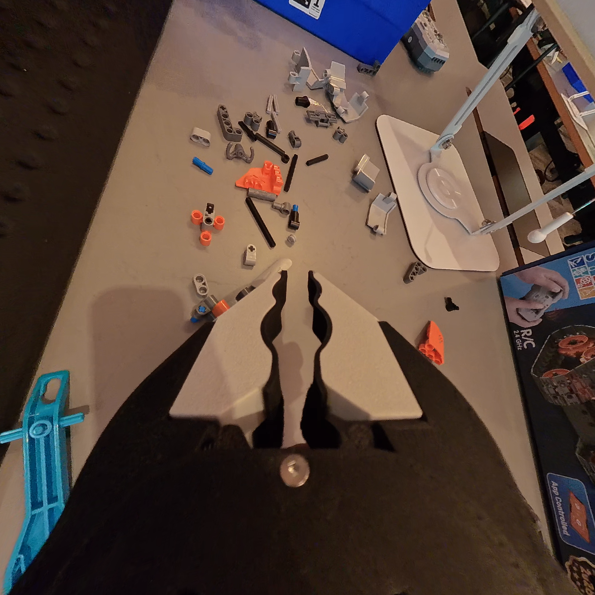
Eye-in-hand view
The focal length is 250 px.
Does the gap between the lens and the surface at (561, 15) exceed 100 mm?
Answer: Yep
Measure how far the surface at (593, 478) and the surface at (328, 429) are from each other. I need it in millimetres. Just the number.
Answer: 248
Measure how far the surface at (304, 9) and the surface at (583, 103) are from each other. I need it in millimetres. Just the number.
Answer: 2246
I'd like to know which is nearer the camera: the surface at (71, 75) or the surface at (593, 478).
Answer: surface at (71, 75)
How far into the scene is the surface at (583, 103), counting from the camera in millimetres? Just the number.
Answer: 1507
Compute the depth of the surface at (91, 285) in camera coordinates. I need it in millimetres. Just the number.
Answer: 148
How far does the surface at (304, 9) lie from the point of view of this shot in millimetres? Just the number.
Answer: 308
